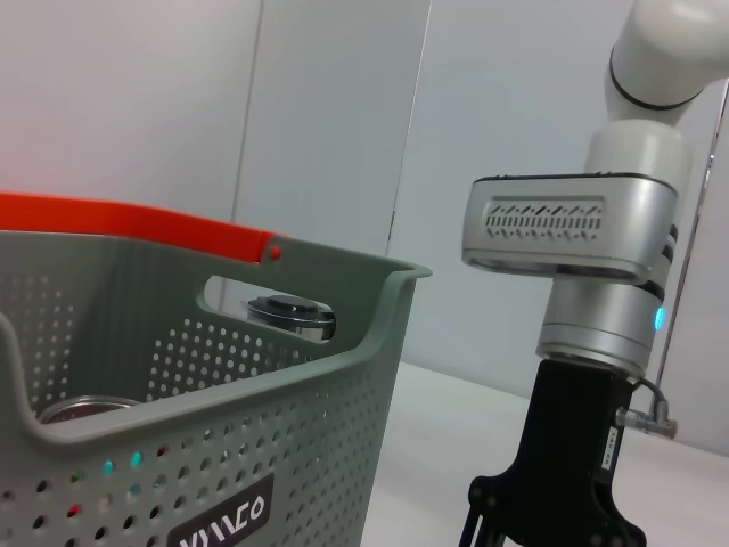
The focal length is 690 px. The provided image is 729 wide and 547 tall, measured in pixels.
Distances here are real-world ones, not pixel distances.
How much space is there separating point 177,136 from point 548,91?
0.52 meters

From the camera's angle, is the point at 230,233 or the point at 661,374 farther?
the point at 661,374

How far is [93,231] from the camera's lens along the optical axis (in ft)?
1.57

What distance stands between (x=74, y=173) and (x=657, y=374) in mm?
684

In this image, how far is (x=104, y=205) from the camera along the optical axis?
1.576 ft

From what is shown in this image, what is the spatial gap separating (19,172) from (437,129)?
627mm

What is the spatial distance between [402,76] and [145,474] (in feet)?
2.67

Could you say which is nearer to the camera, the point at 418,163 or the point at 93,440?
the point at 93,440

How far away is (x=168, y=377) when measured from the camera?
0.49m

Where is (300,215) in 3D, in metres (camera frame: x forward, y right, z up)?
(0.778, -0.064, 0.070)

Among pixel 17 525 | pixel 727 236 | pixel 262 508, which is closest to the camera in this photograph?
pixel 17 525

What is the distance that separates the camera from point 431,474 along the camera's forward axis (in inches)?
23.73

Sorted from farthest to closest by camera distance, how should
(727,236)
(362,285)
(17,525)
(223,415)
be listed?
(727,236) → (362,285) → (223,415) → (17,525)

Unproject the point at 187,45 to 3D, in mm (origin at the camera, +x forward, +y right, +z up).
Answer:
(567, -138, 189)

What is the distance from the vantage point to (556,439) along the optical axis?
32.2 cm

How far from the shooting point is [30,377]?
0.46 metres

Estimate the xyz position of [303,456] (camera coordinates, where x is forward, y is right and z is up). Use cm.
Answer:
(29.6, -2.3, -7.6)

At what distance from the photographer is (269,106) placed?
26.98 inches

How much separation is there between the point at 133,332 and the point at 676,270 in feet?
2.07

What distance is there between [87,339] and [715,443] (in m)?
0.70

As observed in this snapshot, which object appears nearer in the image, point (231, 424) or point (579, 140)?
point (231, 424)

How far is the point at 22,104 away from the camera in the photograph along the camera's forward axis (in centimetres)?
44.9

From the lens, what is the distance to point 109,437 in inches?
7.48
